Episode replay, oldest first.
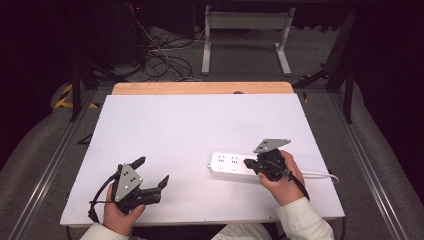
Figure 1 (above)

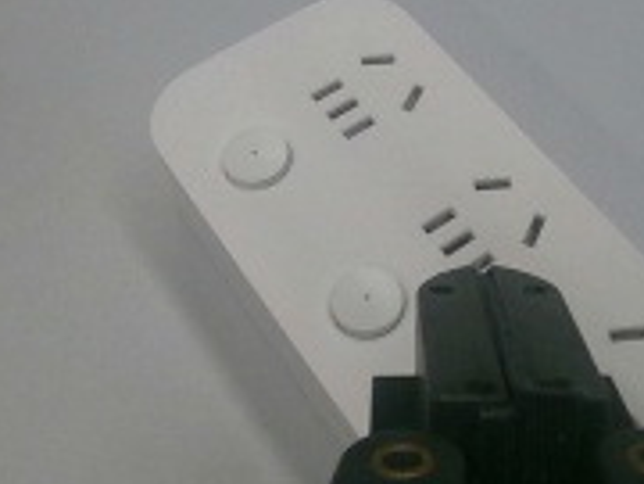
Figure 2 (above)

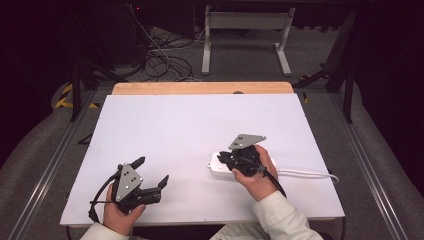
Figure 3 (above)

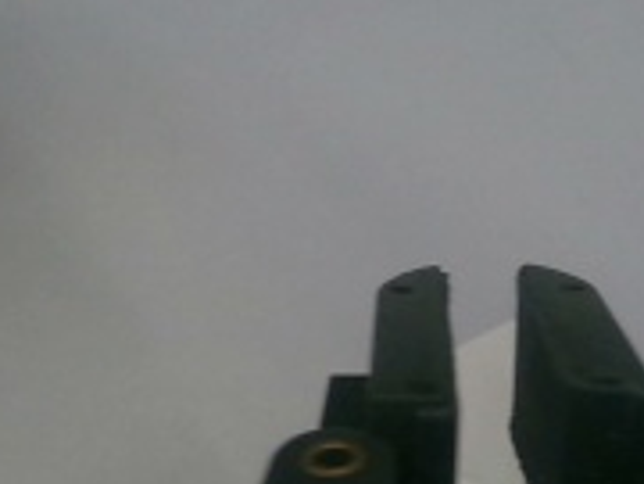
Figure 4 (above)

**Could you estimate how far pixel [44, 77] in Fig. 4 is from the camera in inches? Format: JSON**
{"estimate_in": 10.9}

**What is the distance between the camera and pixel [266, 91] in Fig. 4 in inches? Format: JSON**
{"estimate_in": 10.4}

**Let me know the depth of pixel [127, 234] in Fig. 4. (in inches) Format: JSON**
{"estimate_in": 9.2}

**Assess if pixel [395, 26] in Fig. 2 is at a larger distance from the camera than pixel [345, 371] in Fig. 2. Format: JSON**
{"estimate": true}

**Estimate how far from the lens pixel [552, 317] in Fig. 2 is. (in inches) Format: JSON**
{"estimate_in": 3.4}

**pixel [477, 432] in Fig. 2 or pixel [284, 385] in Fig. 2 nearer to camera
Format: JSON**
{"estimate": "pixel [477, 432] in Fig. 2"}

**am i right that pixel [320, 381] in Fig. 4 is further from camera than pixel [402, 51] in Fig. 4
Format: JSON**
{"estimate": false}

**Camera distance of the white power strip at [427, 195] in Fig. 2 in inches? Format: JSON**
{"estimate_in": 6.4}

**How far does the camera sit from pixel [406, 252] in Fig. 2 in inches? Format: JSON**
{"estimate_in": 6.2}

